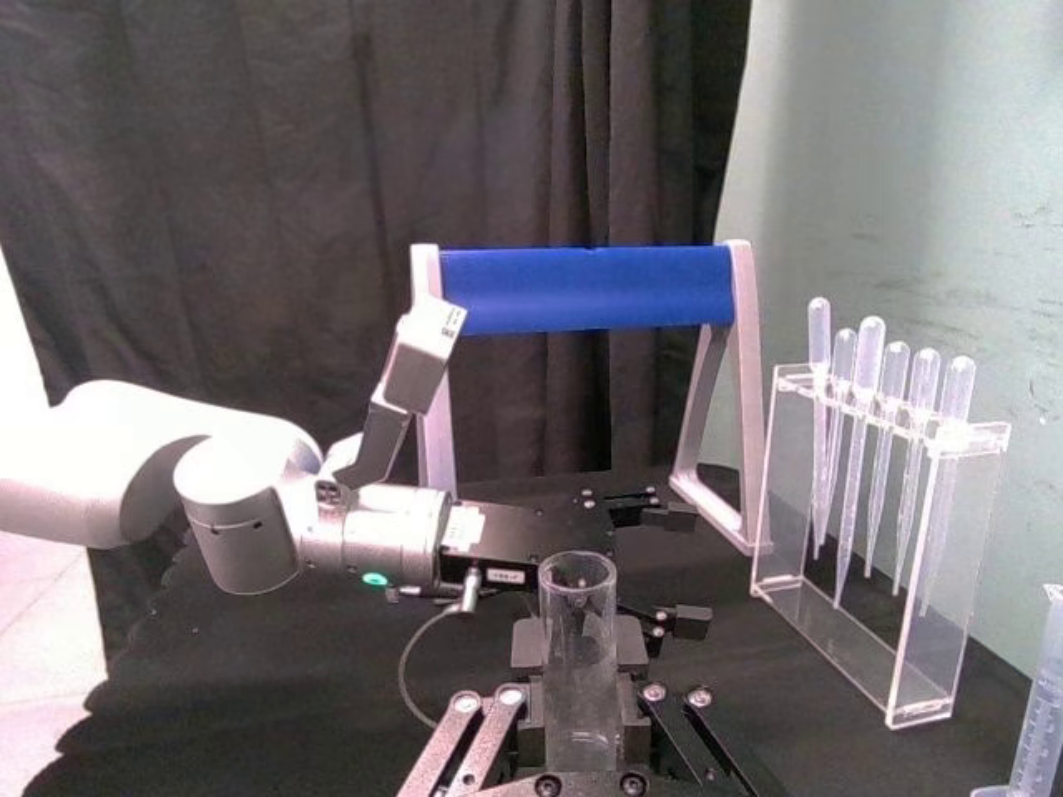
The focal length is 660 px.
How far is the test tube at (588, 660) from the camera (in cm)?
14.9
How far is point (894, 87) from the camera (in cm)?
86.6
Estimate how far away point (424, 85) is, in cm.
107.5
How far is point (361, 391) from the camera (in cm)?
122.1
